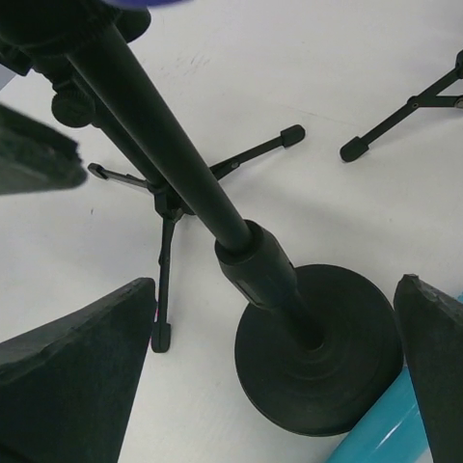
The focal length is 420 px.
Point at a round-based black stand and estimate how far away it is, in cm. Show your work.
Pixel: (313, 390)
Edges: (260, 410), (373, 285)
Span in the image = √((373 - 260)² + (410 - 285)²) = 169 px
Actual span ≈ 10.7 cm
Distance from the camera = focal length × actual span / span in the image = 420 × 10.7 / 169 = 26.6 cm
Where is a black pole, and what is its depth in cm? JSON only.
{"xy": [103, 60], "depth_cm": 8.5}
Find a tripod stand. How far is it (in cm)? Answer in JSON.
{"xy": [78, 108], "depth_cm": 22.7}
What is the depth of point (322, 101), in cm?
38.2
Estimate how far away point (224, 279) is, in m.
0.320
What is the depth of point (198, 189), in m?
0.121
